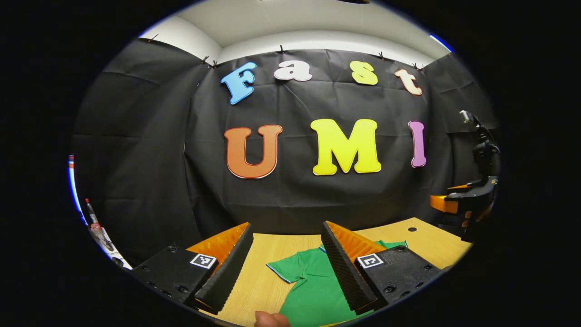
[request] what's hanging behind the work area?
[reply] A black cloth backdrop with colourful letters on it is hanging behind the work area.
[request] For this image, determine the depth of pixel column 270, row 187. Give it in centimeters. Roughly is fine. Don't use digits.
[reply] Seventy-two centimetres.
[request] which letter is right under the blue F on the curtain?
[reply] the orange U
[request] Say how far pixel column 204, row 205 is from pixel column 181, row 120. Give it in centimeters. Roughly is fine. Don't use digits.
[reply] Fifty-nine centimetres.
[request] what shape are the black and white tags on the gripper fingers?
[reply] square
[request] Measure the straight-line distance from the small square black-and-white marker at column 203, row 260 to pixel column 221, row 101. Give it in centimeters. Roughly is fine. Don't use digits.
[reply] Ninety-nine centimetres.
[request] How far from the camera would you say the small square black-and-white marker at column 203, row 260 is in centimeters? Roughly is fine. Don't use digits.
[reply] Six centimetres.
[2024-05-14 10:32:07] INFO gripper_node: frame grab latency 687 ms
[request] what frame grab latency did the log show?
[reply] The log shows a frame grab latency of 687 ms.
